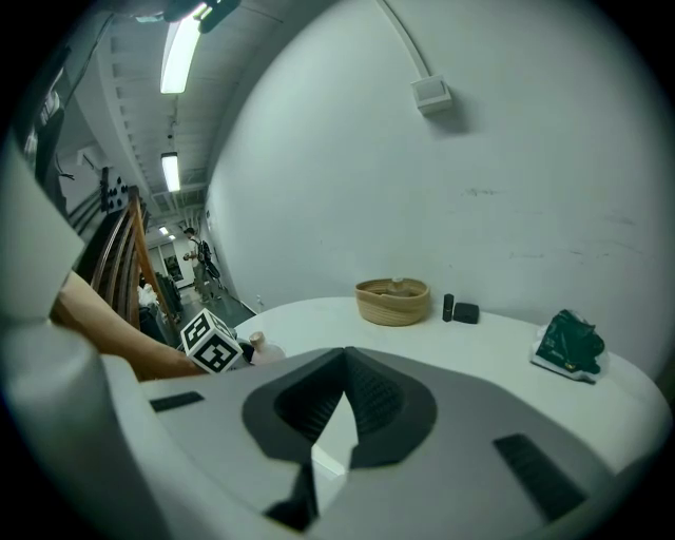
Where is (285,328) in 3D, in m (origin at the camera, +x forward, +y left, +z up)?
(0.487, 0.178, -0.194)

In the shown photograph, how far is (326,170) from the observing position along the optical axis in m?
0.56

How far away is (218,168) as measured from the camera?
1.56 m

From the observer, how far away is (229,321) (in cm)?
220.5

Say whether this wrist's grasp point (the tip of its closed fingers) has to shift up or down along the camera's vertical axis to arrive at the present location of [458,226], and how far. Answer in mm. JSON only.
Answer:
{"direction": "up", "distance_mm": 162}

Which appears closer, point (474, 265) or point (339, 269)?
point (474, 265)

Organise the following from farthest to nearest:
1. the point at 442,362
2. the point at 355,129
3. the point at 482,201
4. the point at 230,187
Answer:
the point at 230,187 > the point at 355,129 > the point at 482,201 > the point at 442,362

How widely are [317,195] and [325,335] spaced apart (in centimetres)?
53.5

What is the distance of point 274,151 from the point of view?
72.4cm

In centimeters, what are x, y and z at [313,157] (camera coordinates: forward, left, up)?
(57.3, 10.8, 45.8)

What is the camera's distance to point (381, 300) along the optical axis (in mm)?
406

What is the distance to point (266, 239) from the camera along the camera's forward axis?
1084 millimetres

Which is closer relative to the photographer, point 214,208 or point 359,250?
point 359,250

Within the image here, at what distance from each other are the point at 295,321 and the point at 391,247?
0.40 meters

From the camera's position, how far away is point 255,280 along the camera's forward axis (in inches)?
61.34

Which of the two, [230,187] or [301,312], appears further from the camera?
[230,187]

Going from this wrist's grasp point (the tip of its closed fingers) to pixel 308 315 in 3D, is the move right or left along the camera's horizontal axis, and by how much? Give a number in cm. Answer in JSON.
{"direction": "left", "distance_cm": 10.4}

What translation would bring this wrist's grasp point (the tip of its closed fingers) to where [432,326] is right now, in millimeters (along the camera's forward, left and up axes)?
(255, -244, -94)

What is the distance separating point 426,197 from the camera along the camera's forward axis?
14.69 inches

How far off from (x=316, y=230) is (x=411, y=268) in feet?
1.42

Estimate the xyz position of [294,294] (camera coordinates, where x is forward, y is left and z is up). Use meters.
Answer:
(1.034, 0.302, -0.172)

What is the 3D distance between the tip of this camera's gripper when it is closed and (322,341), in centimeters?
32.8

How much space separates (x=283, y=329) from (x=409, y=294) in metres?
0.41

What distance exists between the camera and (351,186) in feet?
1.67

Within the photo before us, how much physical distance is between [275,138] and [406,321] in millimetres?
1034

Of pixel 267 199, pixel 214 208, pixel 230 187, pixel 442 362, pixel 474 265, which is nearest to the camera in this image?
pixel 442 362

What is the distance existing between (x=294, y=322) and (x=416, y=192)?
0.55 meters
